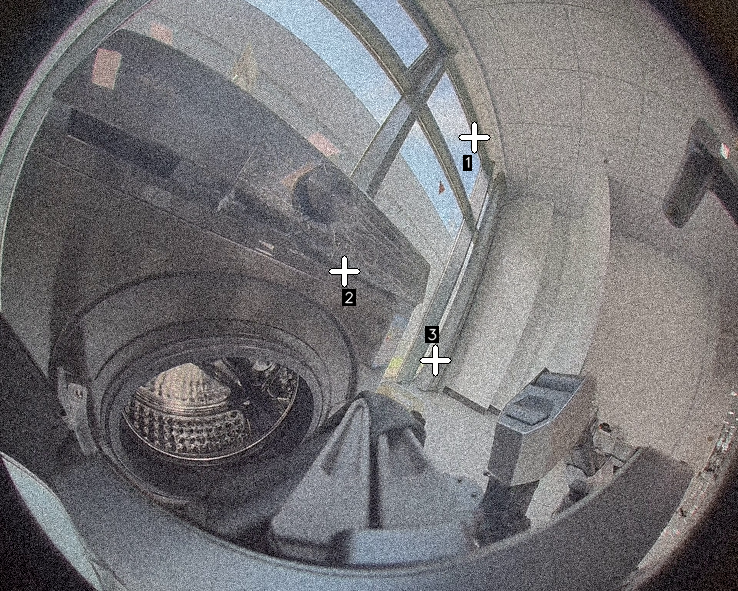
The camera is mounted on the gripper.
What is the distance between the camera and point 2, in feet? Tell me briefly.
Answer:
Looks like 0.8 feet.
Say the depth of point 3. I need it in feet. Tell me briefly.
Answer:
Estimated at 6.7 feet.
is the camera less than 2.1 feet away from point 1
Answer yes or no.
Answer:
No.
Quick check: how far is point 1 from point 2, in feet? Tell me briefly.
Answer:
Looks like 7.9 feet.
